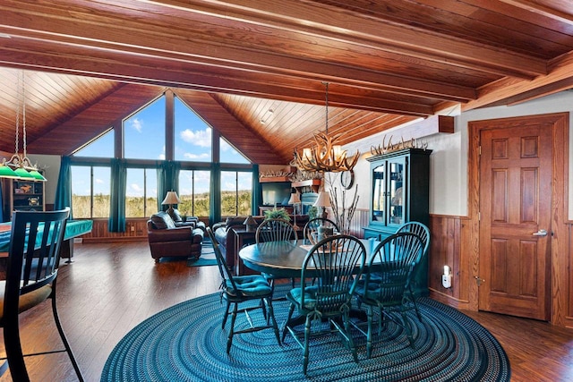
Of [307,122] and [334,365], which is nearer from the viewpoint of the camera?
[334,365]

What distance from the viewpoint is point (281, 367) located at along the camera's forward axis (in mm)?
2072

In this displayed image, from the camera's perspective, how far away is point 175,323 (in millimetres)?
2768

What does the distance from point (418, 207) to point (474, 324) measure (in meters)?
1.41

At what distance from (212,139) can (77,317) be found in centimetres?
668

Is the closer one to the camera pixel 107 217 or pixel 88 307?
pixel 88 307

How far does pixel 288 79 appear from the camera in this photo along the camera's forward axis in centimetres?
298

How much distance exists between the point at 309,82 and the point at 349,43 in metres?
1.01

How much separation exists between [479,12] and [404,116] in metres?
2.47

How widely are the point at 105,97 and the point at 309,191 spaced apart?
6287 mm

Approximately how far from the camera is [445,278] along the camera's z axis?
3.45m

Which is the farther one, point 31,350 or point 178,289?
point 178,289

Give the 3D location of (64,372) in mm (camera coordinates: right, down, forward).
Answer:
(-1602, 1309, 1977)

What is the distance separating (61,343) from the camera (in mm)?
2381

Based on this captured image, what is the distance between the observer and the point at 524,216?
3010 mm

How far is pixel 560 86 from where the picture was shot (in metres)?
2.54

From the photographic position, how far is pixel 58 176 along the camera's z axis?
24.8ft

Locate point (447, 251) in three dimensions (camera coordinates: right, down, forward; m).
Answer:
(2.04, 0.77, 3.49)

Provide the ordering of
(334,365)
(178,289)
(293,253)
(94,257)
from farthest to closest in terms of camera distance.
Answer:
(94,257), (178,289), (293,253), (334,365)

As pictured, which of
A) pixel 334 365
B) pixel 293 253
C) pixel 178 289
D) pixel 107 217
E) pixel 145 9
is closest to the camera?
pixel 145 9

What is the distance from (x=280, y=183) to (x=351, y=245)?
6.24m

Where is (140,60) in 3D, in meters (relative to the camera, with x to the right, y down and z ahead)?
(-1.31, -1.17, 2.46)

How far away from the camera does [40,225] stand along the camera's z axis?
16.7ft
